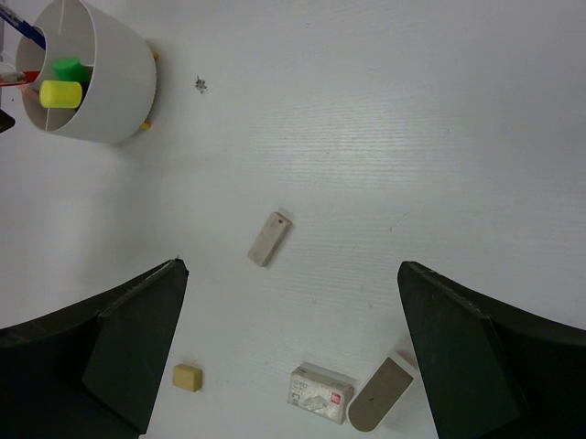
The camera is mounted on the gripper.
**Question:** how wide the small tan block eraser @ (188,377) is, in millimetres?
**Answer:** 35

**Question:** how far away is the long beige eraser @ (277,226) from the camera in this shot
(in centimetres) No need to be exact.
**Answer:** 34

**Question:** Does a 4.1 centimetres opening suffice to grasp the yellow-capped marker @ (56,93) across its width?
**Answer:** yes

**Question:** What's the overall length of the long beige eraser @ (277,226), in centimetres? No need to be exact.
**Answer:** 6

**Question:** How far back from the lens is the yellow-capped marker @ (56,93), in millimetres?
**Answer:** 334

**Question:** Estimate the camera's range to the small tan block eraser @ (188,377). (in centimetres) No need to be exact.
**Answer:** 39

